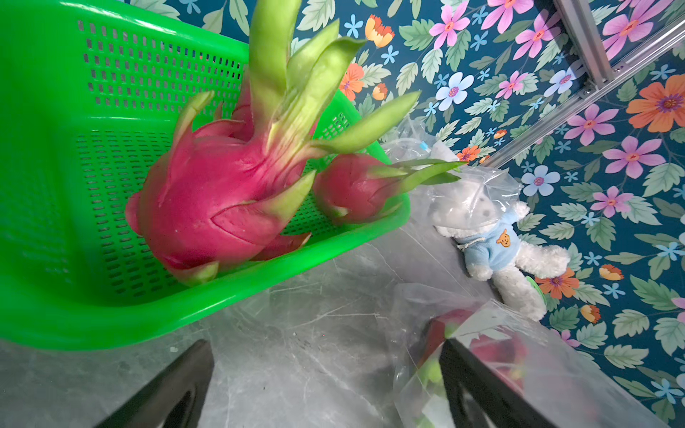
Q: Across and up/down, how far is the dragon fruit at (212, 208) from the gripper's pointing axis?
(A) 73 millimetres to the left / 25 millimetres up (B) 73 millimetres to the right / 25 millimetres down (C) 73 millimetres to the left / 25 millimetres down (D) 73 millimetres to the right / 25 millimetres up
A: (A) 73 millimetres to the left / 25 millimetres up
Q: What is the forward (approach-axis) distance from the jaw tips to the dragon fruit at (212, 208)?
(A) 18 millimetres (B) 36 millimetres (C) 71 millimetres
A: (C) 71 millimetres
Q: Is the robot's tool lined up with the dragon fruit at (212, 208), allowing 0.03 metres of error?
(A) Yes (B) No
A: (B) No
